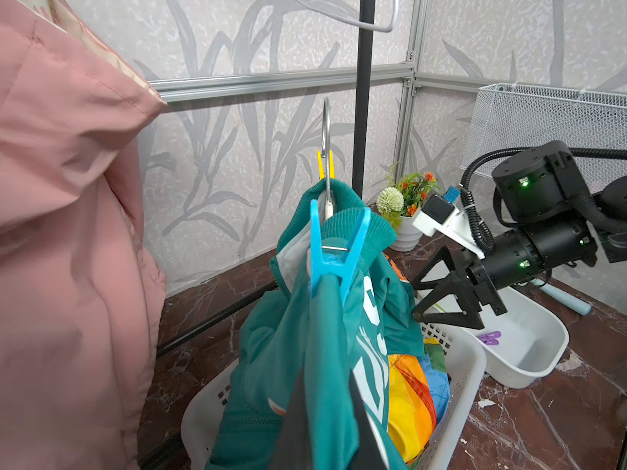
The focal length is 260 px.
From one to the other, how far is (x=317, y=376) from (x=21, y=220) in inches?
9.93

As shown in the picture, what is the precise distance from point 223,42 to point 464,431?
2.438 feet

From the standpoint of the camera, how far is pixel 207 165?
589 mm

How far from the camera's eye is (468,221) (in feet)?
0.98

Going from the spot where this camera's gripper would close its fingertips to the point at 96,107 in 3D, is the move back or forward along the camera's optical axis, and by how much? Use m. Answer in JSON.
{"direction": "forward", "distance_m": 0.103}

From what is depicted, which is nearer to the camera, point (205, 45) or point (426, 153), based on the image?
point (205, 45)

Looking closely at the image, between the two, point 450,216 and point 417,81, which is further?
point 417,81

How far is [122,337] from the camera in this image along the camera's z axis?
34.5 centimetres

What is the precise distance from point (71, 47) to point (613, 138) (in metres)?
0.78

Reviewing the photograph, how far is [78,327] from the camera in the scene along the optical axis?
0.31m

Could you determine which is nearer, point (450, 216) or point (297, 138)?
point (450, 216)

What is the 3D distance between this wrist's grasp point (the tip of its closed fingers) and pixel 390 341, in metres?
0.26

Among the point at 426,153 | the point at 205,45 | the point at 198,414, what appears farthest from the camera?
the point at 426,153

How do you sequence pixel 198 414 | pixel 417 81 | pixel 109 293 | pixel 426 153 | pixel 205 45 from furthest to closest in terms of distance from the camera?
pixel 426 153 > pixel 417 81 > pixel 205 45 > pixel 109 293 > pixel 198 414

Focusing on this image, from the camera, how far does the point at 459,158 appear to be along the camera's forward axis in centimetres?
76.0

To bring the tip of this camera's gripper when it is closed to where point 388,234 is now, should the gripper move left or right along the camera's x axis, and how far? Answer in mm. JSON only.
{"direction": "right", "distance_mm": 36}

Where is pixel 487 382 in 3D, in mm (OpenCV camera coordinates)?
(299, 237, 429)

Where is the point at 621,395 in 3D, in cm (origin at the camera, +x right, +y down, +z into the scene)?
(51.1, 25.0, 39.5)

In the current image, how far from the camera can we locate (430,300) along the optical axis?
0.31m

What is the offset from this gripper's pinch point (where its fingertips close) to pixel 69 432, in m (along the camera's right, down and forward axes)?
(-0.189, 0.088, 0.119)

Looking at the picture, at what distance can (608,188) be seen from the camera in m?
0.25

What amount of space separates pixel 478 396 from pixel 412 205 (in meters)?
0.39

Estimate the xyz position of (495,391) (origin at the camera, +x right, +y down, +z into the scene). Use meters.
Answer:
(0.305, 0.245, 0.418)

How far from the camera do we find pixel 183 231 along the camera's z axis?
62.3 centimetres

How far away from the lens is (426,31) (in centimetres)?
71.9

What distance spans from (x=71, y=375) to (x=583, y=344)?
0.77 meters

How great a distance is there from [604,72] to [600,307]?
1.496ft
